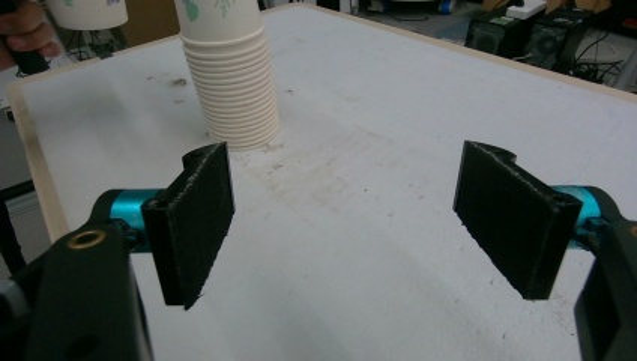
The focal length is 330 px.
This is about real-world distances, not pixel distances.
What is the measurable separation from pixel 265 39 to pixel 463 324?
0.26 m

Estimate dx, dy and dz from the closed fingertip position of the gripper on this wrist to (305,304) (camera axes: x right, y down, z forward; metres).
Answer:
(-0.016, 0.069, 0.087)

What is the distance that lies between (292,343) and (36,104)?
17.85 inches

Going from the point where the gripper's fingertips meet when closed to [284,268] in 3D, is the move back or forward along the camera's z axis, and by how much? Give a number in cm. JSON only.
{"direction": "forward", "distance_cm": 10.6}

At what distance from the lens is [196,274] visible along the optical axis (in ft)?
0.27

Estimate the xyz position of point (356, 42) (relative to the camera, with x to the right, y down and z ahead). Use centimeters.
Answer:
(6.1, -21.7, 51.6)

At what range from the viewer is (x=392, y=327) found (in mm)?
187

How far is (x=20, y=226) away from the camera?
1.12 meters

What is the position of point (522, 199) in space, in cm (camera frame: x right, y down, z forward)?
(5.2, 0.5, 8.2)

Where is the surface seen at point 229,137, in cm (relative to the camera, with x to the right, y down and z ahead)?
(-8.5, -4.0, 31.2)

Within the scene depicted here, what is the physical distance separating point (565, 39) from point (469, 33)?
0.40 m

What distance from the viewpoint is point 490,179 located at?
0.10 meters

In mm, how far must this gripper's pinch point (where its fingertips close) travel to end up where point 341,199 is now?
152

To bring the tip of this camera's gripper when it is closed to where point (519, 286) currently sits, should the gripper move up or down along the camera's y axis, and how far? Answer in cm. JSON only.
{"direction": "down", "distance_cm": 2.1}

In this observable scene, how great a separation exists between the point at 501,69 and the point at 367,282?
36.1 centimetres

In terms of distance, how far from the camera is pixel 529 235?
3.13 inches

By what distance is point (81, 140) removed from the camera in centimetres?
34.6

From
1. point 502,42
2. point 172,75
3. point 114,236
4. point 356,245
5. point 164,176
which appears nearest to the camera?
point 114,236

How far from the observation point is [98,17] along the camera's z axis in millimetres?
262

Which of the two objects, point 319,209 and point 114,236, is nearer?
point 114,236

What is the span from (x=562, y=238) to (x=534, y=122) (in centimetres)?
31.3

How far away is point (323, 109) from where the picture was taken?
36.8 cm

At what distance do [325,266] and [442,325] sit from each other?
0.08m

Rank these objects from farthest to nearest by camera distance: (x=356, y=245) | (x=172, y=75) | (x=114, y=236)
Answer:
(x=172, y=75), (x=356, y=245), (x=114, y=236)

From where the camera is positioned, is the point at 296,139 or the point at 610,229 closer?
the point at 610,229

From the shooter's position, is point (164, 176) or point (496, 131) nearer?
point (164, 176)

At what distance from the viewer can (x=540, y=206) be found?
0.08 m
